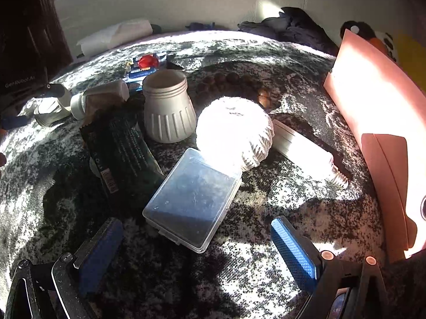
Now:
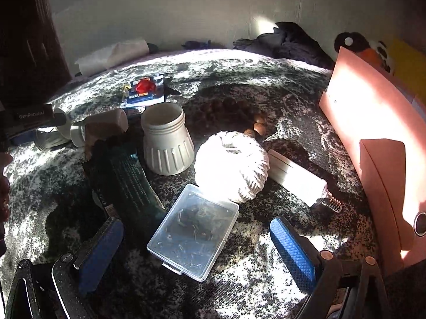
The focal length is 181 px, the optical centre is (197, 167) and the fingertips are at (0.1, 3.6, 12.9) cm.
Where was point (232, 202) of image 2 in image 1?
[235, 169]
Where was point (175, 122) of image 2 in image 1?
[177, 86]
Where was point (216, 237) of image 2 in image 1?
[217, 206]
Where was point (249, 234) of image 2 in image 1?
[253, 204]
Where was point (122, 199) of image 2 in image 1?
[120, 165]
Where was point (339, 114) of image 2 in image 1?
[343, 96]
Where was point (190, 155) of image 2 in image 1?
[192, 123]
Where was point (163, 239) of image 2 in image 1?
[160, 204]
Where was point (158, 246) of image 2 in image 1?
[154, 211]
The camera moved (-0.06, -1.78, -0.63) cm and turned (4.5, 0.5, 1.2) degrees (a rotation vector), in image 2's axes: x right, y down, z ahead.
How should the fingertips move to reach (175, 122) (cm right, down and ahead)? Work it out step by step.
Match in image 1: (177, 86)
Lens distortion: too large to triangulate
Estimated depth ≈ 15.4 cm
Right of the camera = (x − centre x) × depth ÷ focal length = (175 − 197) × 15.4 ÷ 181 = -1.9 cm
Down from the camera = (y − centre y) × depth ÷ focal length = (122 − 167) × 15.4 ÷ 181 = -3.8 cm
From the fingertips = (right, down, depth) − fingertips = (-1.9, -3.8, 15.4) − (0.1, 3.6, 12.9) = (-2.0, -7.4, 2.5) cm
If I closed now, would that point be between the fingertips? no
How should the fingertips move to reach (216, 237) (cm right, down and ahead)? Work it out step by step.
Match in image 1: (217, 206)
Lens distortion: too large to triangulate
Estimated depth ≈ 12.4 cm
Right of the camera ≈ 1.4 cm
Down from the camera ≈ 5.2 cm
From the fingertips = (right, down, depth) − fingertips = (1.4, 5.2, 12.4) − (0.1, 3.6, 12.9) = (1.3, 1.6, -0.5) cm
If I closed now, would that point be between the fingertips? maybe
